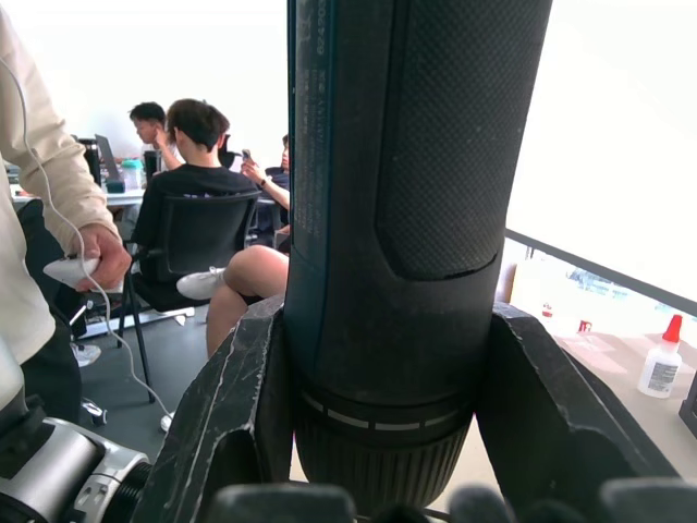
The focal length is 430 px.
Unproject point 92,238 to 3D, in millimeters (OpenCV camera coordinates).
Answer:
(-427, -35, 695)

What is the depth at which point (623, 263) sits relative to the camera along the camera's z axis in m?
0.97

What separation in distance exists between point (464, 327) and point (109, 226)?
0.78m

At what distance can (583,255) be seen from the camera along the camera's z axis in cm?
106.7

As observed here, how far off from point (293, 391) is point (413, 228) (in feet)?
0.14

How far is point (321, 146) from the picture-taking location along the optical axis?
0.202 ft

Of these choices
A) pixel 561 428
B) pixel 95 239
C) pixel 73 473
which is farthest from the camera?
pixel 95 239

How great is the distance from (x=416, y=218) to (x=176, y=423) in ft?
0.15

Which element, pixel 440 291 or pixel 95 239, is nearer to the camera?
pixel 440 291

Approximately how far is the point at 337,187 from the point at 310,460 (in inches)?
2.28

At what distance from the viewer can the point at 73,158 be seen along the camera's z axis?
2.424ft

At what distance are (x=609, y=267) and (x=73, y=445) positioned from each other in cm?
107.3

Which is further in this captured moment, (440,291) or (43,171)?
(43,171)

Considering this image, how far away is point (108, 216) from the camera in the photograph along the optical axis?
0.73m

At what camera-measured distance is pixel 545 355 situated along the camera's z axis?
6.9 cm

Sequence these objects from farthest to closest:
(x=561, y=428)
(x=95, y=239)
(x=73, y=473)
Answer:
(x=95, y=239) → (x=73, y=473) → (x=561, y=428)

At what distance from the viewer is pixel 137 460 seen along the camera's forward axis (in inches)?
11.08

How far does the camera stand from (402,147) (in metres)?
0.06

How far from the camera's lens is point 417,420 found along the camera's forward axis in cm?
7.5

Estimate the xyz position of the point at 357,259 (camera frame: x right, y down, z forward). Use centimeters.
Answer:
(0.1, 0.0, 6.3)

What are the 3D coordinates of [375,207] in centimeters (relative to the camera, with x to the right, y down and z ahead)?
(0.3, -0.7, 6.0)

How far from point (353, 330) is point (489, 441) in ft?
0.12
